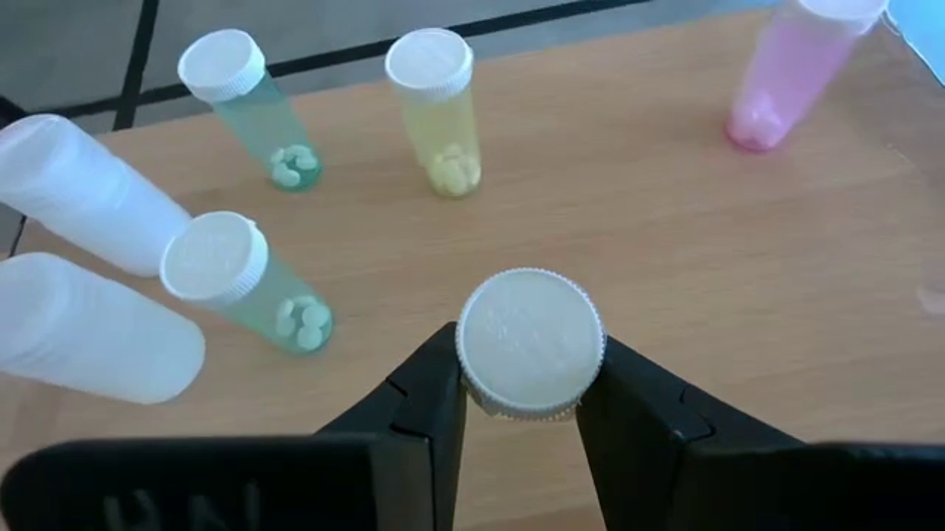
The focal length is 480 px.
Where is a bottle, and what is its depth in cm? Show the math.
Pixel: (428, 109)
Opposite edges: (404, 125), (471, 101)
Apparent span = √((471 - 404)² + (125 - 101)²) = 71 px
Physical span ≈ 2.4 cm
Depth = focal length × physical span / apparent span = 480 × 2.4 / 71 = 16.2 cm
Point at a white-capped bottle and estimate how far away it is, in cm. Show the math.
Pixel: (530, 342)
Opposite edges: (456, 343), (606, 343)
Apparent span = 606 - 456 = 150 px
Physical span ≈ 2.8 cm
Depth = focal length × physical span / apparent span = 480 × 2.8 / 150 = 9.0 cm
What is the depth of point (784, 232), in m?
0.17
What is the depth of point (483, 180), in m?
0.20
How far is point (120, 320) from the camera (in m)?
0.14
